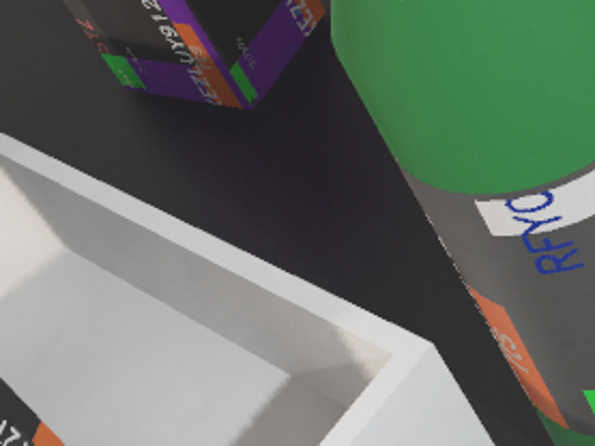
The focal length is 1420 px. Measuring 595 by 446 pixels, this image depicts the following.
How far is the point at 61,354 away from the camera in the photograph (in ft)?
1.969

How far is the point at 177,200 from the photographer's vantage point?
64.0cm

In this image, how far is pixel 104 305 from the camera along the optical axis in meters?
0.609

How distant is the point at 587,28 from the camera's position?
12.43 inches

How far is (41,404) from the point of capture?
585 mm

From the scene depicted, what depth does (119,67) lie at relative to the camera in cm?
69.9

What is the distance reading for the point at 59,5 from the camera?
31.53 inches
